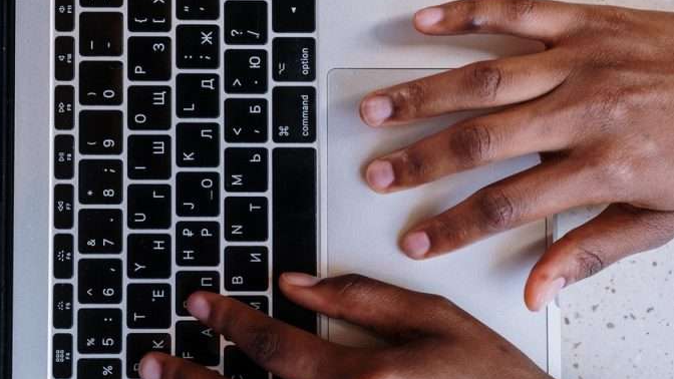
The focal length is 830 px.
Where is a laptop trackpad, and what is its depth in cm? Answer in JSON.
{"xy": [393, 214], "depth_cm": 31.5}
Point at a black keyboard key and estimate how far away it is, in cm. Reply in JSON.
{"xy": [293, 228], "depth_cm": 31.3}
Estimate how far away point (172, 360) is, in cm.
30.7
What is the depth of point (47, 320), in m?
0.310
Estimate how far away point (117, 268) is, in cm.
31.2
